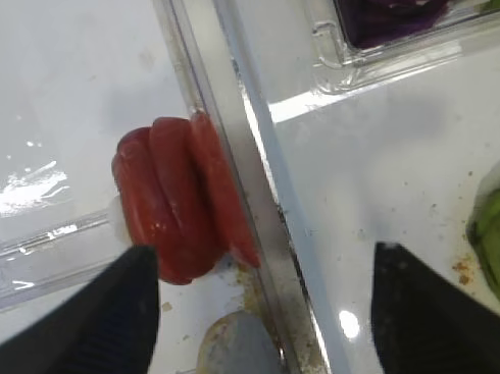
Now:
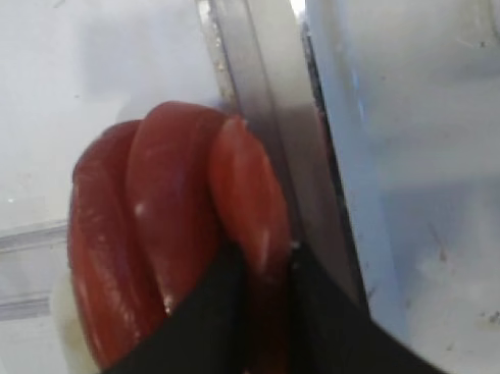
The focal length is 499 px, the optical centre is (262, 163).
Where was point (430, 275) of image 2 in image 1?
[320, 211]
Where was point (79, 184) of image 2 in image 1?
[124, 150]
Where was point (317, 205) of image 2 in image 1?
[252, 179]
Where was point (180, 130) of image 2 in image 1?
[176, 123]
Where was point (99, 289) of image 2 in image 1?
[142, 191]
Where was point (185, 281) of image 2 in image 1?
[185, 188]
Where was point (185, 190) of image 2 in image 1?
[182, 146]
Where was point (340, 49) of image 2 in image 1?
[256, 89]
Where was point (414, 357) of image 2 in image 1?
on the gripper
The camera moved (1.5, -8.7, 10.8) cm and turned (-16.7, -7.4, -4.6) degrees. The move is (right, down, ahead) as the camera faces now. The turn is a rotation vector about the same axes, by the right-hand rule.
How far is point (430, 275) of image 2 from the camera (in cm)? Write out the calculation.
In image 1: (320, 211)
Lens distortion: small
With the camera's turn undone = (320, 211) rotated by (16.7, 7.4, 4.6) degrees = (390, 71)
Shift in y = 71 - 275 = -204 px
Pixels from centre = 71 - 163 = -92 px
Depth = (focal length × move down - pixels from centre × move ahead) / shift = (499 × (-8.7) - (-92) × 10.8) / (-204) = (-4341.3 - (-993.6)) / (-204) = -3347.7 / (-204) = 16.4 cm
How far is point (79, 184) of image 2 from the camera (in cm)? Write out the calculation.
In image 1: (124, 150)
Lens distortion: small
With the camera's turn undone = (124, 150) rotated by (16.7, 7.4, 4.6) degrees = (194, -8)
Shift in y = -8 - 184 = -192 px
Pixels from centre = -8 - 163 = -171 px
Depth = (focal length × move down - pixels from centre × move ahead) / shift = (499 × (-8.7) - (-171) × 10.8) / (-192) = (-4341.3 - (-1846.8)) / (-192) = -2494.5 / (-192) = 13.0 cm
